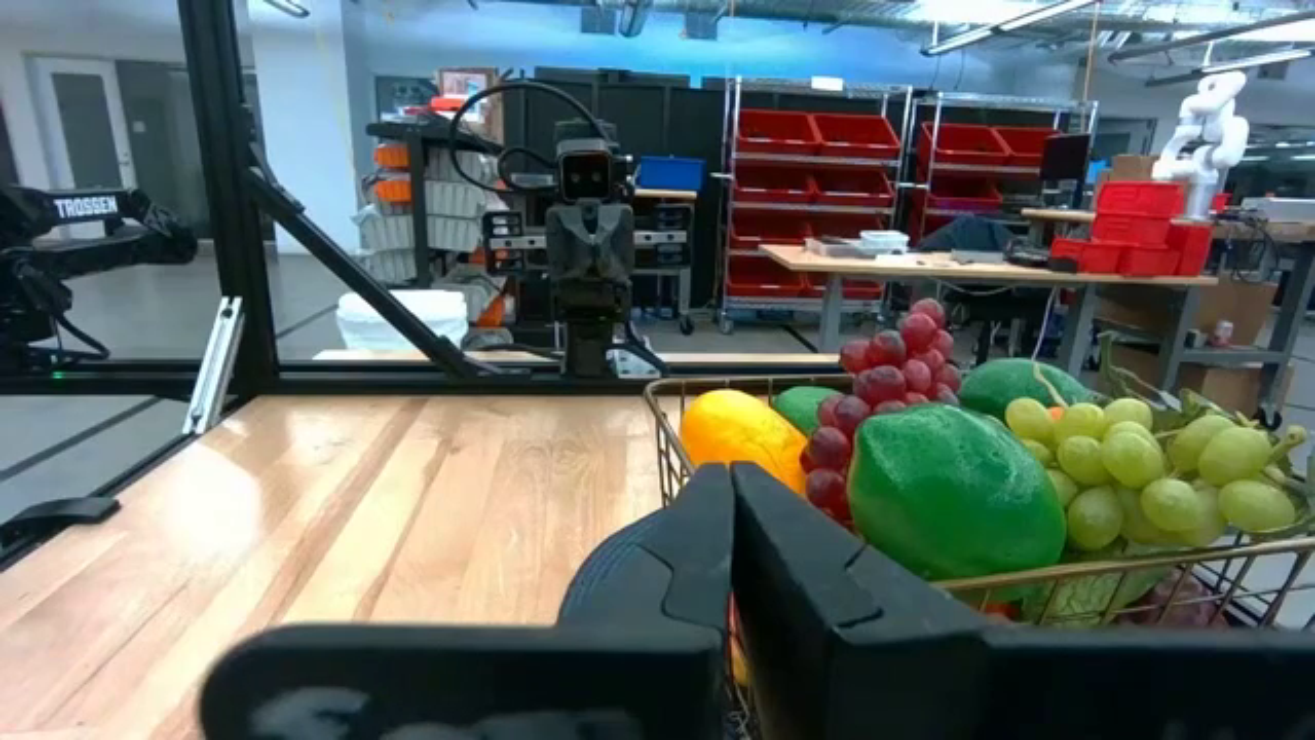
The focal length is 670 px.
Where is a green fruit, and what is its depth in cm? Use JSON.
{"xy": [956, 510], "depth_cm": 22.4}
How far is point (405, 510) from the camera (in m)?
0.49
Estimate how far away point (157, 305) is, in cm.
423.6
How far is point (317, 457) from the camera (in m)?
0.57
